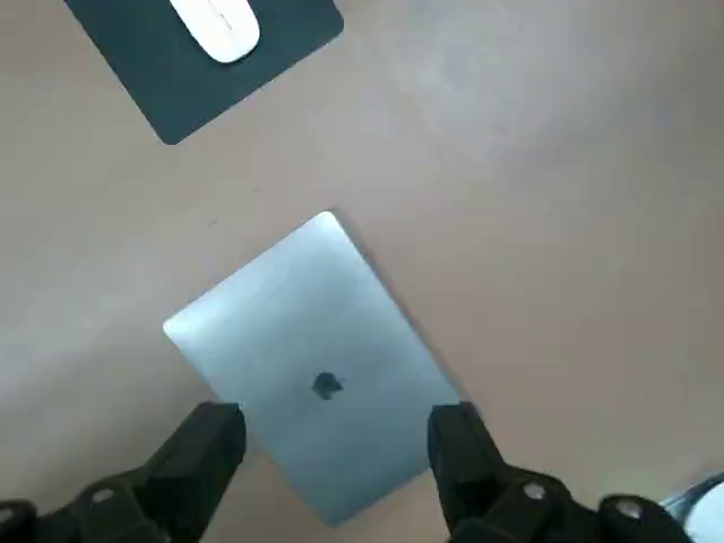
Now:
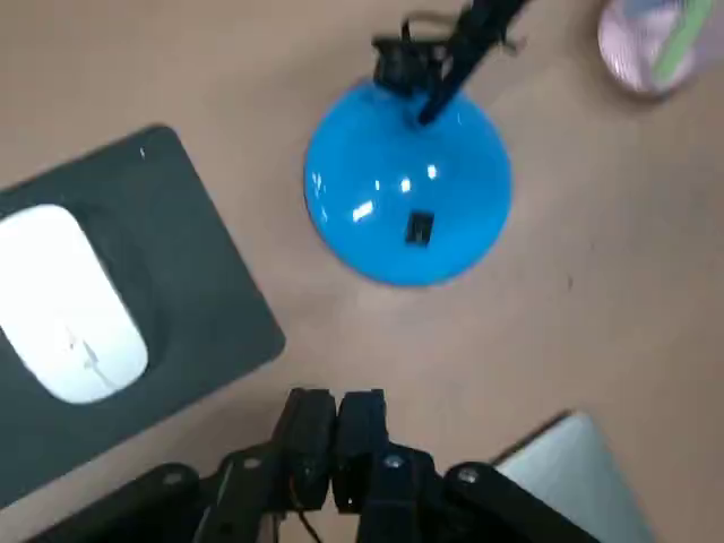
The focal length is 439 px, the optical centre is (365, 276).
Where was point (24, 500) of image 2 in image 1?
[201, 131]
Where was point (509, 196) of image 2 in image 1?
out of view
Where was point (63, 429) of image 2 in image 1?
[215, 87]
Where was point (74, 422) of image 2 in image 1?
[220, 82]
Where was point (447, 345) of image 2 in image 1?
[456, 22]
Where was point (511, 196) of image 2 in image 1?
out of view
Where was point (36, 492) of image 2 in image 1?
[206, 126]
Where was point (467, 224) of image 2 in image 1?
out of view
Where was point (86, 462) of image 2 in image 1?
[231, 107]
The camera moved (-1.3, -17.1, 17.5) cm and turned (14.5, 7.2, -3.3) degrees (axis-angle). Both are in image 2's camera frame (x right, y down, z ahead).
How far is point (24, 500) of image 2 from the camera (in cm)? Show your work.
In image 1: (201, 131)
Lens distortion: small
With the camera's turn undone = (201, 131) rotated by (-14.5, -7.2, 3.3) degrees = (151, 232)
Parallax in y = 232 − 500 = -268 px
Pixels from centre = 232 − 276 = -44 px
Depth = (focal length × move down − pixels from centre × move ahead) ÷ parallax = (439 × (-17.1) − (-44) × 17.5) ÷ (-268) = (-7506.9 − (-770)) ÷ (-268) = -6736.9 ÷ (-268) = 25.1 cm
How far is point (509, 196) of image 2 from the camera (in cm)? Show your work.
In image 1: out of view, so can't triangulate
Depth ≈ 29.3 cm
